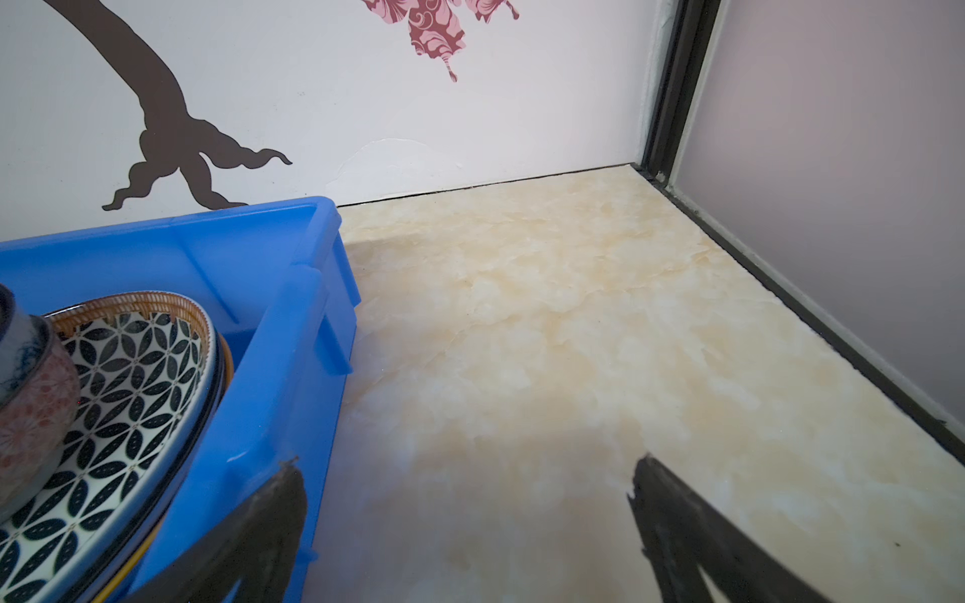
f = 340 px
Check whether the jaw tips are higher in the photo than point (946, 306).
No
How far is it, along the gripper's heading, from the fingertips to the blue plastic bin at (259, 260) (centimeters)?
About 16.1 centimeters
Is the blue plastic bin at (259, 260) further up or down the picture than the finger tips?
Up
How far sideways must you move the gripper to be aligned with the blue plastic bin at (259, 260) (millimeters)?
Left by 144 millimeters
